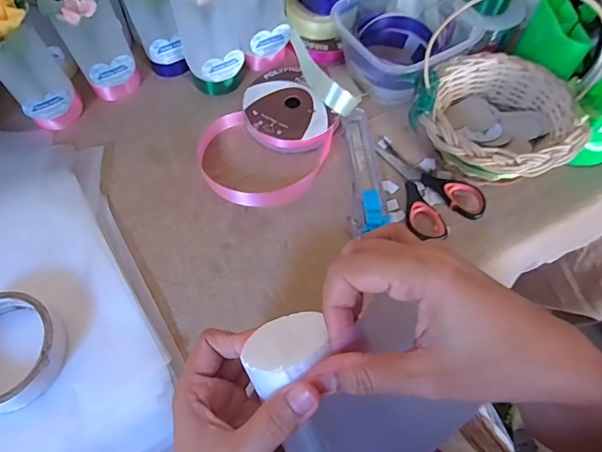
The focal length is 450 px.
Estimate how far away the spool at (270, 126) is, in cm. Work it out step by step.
Opposite edges: (313, 93), (215, 193)
Real size ≈ 13.5 cm
Size in pixels = √((313 - 215)² + (193 - 93)²) = 140 px
Distance = focal length × real size / size in pixels = 450 × 13.5 / 140 = 43.4 cm
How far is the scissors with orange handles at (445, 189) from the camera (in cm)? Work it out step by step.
Opposite edges: (375, 150), (486, 208)
Real size ≈ 11.2 cm
Size in pixels = √((486 - 375)² + (208 - 150)²) = 125 px
Distance = focal length × real size / size in pixels = 450 × 11.2 / 125 = 40.3 cm
